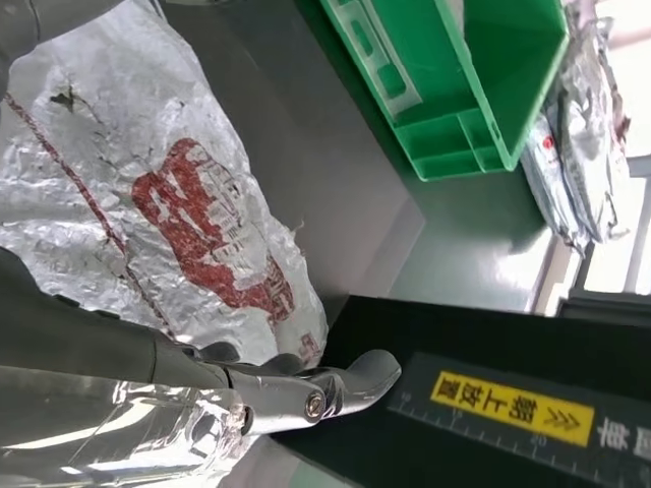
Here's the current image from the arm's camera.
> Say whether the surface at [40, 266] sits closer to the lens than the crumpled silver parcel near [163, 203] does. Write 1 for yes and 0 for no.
1
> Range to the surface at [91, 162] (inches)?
The depth is 9.5 in.
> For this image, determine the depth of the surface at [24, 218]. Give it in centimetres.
It's 22.0 cm away.
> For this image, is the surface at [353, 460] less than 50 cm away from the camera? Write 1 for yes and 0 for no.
1
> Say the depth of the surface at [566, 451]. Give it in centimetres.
Roughly 24.0 cm from the viewpoint.
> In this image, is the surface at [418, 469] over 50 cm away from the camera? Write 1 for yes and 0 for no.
0
